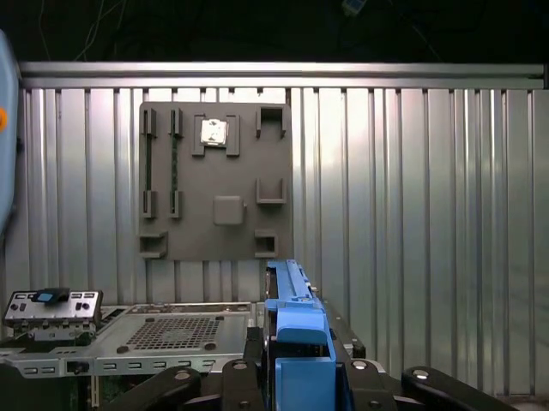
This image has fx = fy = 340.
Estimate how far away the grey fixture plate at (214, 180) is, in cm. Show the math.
Physical span ≈ 21.5 cm
Opposite edges: (215, 103), (215, 259)
Span in the image = 259 − 103 = 156 px
Depth = focal length × physical span / span in the image = 340 × 21.5 / 156 = 46.9 cm
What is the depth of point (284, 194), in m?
0.436
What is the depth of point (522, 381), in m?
0.493
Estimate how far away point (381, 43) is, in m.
1.317
